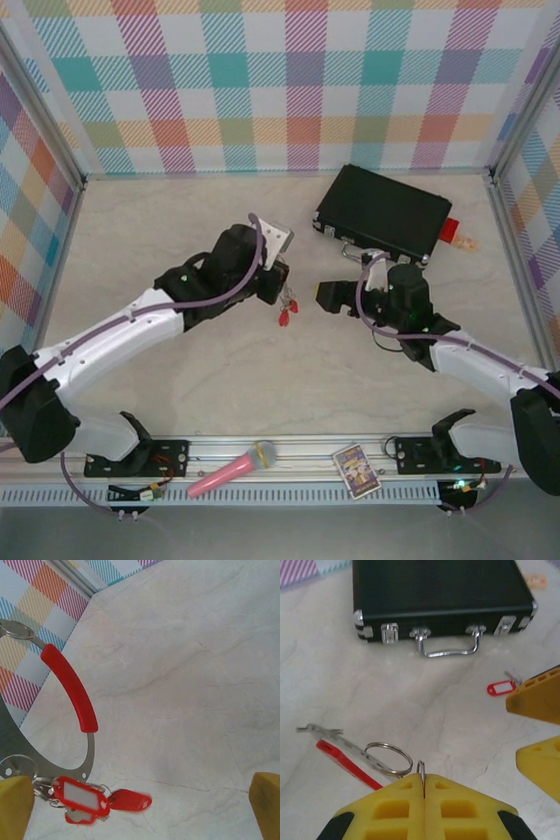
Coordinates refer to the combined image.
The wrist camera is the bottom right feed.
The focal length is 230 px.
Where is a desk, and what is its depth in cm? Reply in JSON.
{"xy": [414, 706], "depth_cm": 34.9}
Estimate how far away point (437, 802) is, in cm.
6.9
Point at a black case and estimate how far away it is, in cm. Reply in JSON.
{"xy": [440, 589], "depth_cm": 37.0}
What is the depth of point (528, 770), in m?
0.135
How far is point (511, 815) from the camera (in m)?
0.061
